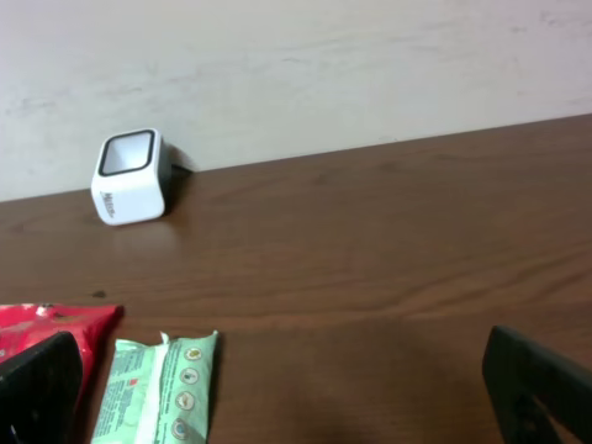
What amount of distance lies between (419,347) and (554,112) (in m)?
0.481

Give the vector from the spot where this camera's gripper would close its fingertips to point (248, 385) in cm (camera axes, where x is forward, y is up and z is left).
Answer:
(18.8, -8.2, 2.9)

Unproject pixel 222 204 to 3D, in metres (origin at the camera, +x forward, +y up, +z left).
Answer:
(0.524, 0.024, 0.097)

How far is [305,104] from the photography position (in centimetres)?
57.5

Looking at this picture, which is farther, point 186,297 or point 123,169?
point 123,169

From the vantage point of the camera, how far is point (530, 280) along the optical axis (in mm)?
329

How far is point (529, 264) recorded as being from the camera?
1.130ft

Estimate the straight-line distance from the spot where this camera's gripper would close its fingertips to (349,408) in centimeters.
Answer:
18.8

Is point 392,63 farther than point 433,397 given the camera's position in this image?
Yes

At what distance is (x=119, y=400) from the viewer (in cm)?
25.5

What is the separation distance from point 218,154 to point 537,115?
1.545ft

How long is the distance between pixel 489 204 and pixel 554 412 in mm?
392

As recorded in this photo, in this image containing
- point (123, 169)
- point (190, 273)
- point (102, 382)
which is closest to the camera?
point (102, 382)

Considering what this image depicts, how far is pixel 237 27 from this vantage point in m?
0.521

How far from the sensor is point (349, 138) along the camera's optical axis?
23.76 inches

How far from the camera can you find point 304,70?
0.551 metres

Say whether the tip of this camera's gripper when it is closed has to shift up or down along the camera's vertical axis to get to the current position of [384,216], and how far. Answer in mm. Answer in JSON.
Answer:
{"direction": "up", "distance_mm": 40}

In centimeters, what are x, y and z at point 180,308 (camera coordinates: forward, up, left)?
(36.0, -7.9, 10.5)

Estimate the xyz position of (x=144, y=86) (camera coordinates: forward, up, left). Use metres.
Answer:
(0.558, 0.193, 0.216)

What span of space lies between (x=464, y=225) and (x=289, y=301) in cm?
19.4

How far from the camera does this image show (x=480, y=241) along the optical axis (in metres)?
0.381

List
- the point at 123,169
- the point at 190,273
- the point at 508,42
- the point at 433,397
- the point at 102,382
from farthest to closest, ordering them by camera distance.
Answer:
the point at 508,42 > the point at 123,169 > the point at 190,273 > the point at 102,382 > the point at 433,397

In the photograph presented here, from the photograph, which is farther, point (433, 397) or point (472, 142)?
point (472, 142)

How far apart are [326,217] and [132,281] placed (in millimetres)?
219

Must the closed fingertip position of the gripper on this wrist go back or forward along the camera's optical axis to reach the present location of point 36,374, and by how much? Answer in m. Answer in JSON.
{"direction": "back", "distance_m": 0.020}

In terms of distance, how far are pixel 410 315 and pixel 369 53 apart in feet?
1.228

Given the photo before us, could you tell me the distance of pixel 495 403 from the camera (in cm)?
9.4
